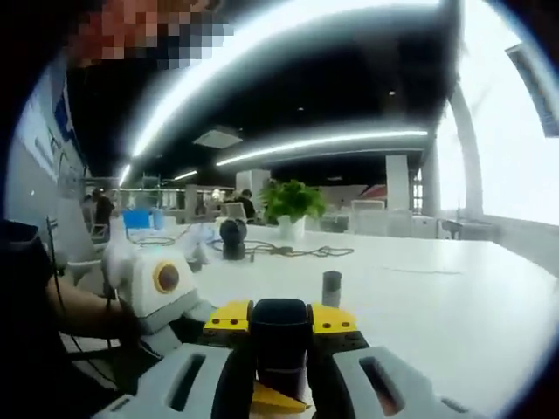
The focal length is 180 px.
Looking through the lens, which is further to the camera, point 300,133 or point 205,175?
point 205,175

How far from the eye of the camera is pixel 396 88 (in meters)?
1.924

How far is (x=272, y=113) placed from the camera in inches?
118.05

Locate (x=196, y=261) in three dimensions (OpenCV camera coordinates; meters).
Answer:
(-0.261, 0.128, 0.463)

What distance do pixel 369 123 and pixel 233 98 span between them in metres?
2.613

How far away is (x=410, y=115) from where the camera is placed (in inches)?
100.51

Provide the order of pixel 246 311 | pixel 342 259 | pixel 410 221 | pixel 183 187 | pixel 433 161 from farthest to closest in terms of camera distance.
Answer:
pixel 183 187 → pixel 433 161 → pixel 410 221 → pixel 342 259 → pixel 246 311

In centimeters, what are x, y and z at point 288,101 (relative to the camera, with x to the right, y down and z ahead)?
(-0.1, -188.9, 263.2)

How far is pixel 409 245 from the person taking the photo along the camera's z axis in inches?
30.32

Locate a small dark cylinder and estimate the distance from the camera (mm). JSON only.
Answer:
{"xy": [332, 288], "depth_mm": 260}

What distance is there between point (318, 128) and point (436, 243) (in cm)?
344.9

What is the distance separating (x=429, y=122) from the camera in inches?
102.45

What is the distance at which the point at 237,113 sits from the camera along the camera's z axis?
114.36 inches

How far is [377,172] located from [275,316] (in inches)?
215.91

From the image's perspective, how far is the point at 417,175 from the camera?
4.385 m

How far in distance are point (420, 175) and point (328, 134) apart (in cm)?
308.4

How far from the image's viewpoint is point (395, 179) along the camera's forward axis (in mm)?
4465

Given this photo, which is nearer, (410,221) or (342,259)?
(342,259)

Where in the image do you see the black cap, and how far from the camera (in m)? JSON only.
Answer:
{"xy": [279, 336], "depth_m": 0.078}
